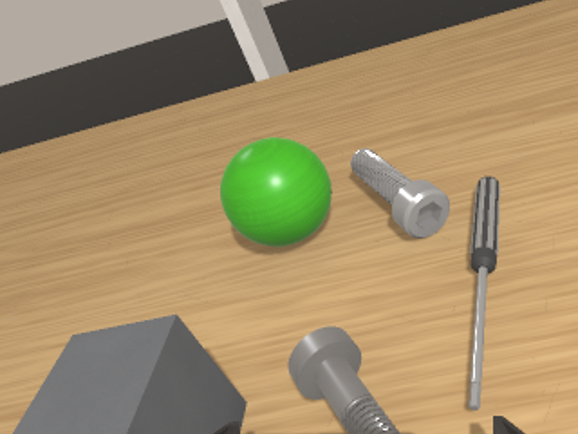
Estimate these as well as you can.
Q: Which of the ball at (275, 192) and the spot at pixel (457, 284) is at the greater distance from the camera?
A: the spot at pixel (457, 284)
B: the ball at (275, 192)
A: B
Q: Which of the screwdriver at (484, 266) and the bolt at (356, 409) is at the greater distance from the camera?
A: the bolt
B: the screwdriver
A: B
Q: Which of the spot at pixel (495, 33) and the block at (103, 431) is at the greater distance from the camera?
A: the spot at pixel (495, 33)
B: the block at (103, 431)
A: A
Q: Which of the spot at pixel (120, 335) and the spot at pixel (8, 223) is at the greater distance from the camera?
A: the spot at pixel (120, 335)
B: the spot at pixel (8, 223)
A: B
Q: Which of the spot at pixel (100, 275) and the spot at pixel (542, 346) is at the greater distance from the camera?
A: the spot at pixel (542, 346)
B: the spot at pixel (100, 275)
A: B
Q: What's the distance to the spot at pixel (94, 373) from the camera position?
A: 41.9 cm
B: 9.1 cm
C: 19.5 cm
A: C
